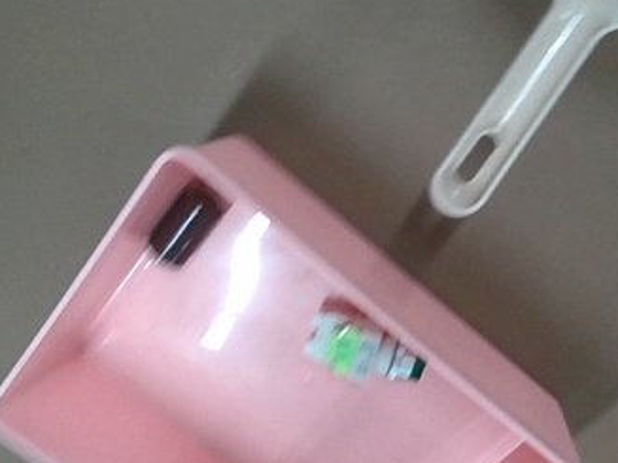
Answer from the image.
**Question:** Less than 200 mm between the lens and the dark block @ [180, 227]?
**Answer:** No.

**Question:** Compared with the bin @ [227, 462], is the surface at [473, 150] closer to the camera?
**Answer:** Yes.

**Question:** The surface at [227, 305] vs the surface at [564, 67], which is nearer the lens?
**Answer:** The surface at [564, 67].

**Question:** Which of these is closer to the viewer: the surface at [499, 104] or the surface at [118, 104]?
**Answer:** The surface at [499, 104].

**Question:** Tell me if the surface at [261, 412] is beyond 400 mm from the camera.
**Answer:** Yes.

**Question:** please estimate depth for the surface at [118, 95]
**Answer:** Around 501 mm.

